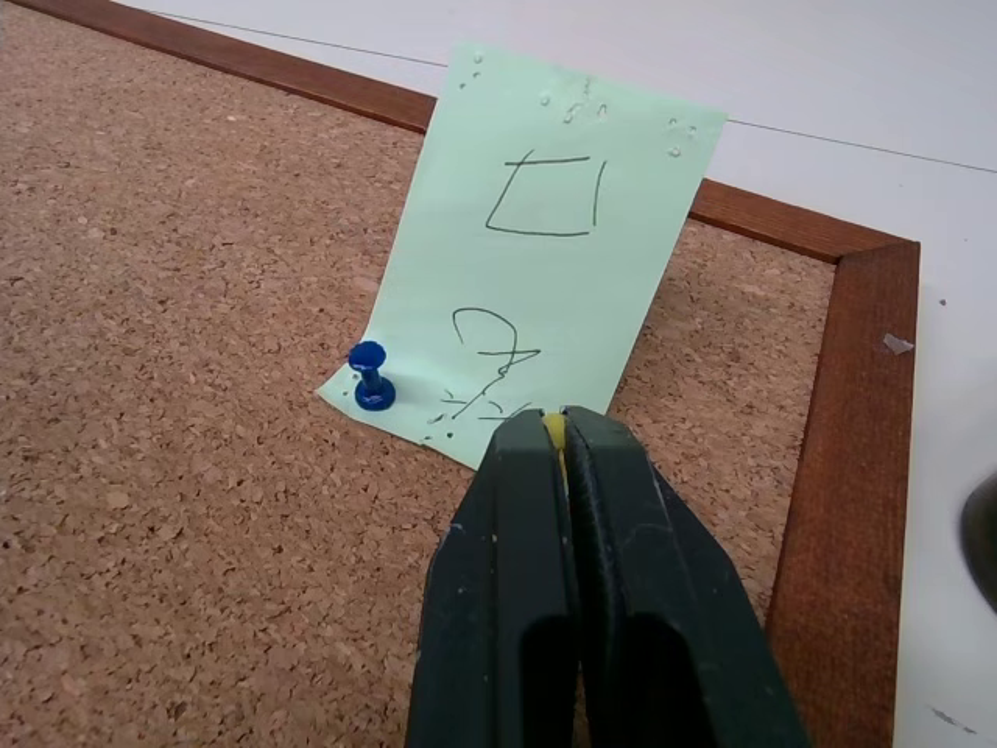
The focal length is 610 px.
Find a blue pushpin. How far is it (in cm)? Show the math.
Location: (376, 390)
Edge pixels: (364, 341), (378, 410)
Apparent size = √((378 - 364)² + (410 - 341)²) = 70 px
Real size ≈ 1.3 cm
Depth = focal length × real size / apparent size = 610 × 1.3 / 70 = 11.3 cm
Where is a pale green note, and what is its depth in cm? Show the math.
Location: (555, 183)
Edge pixels: (444, 450), (594, 77)
Apparent size = √((594 - 444)² + (450 - 77)²) = 402 px
Real size ≈ 7.2 cm
Depth = focal length × real size / apparent size = 610 × 7.2 / 402 = 10.9 cm
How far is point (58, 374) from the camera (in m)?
0.115
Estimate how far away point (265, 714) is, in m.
0.081
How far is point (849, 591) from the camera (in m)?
0.094
